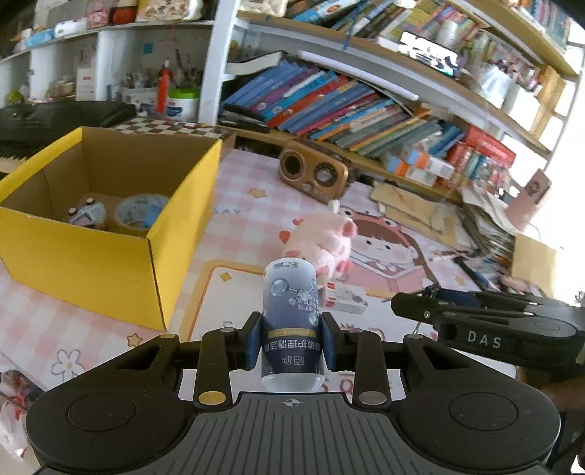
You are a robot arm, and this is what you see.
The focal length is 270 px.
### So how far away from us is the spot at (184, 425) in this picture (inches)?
1.9 in

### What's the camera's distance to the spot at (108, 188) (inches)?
13.7 in

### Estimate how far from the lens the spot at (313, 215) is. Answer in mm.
317 mm

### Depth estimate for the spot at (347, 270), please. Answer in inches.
14.0 in

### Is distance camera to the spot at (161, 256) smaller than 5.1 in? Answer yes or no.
no

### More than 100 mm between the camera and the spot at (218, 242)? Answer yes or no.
yes

